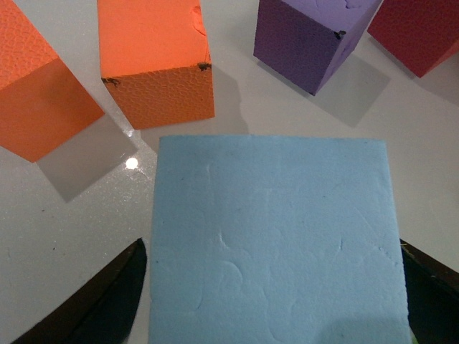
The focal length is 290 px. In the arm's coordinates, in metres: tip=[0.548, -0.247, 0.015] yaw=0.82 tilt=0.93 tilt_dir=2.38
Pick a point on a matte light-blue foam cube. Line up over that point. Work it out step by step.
Matte light-blue foam cube: at (272, 243)
Where the gripper would land: (254, 236)
Offset right in the picture ≈ 0.000 m
Offset up in the picture ≈ -0.008 m
Picture right, in the arm's axes = (cos(yaw), sin(yaw)) = (cos(0.82), sin(0.82)) = (0.682, 0.731)
Picture up, in the arm's axes = (-sin(yaw), cos(yaw)) = (-0.731, 0.682)
Move = offset right × picture right + offset up × picture up = 0.000 × (0.682, 0.731) + (-0.008) × (-0.731, 0.682) = (0.006, -0.005) m
Goal = tip + move = (0.548, -0.247) + (0.006, -0.005) = (0.554, -0.252) m
Length of the move = √(0.006² + (-0.005)²) = 0.008 m
Lined up to begin with (within 0.02 m)? 0.008 < 0.02, so yes
